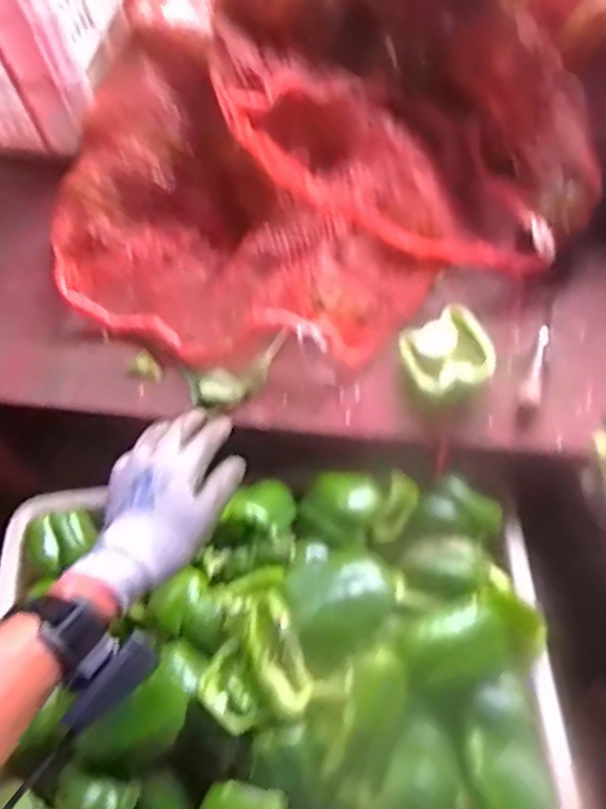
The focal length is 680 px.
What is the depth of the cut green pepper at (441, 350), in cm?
67.7
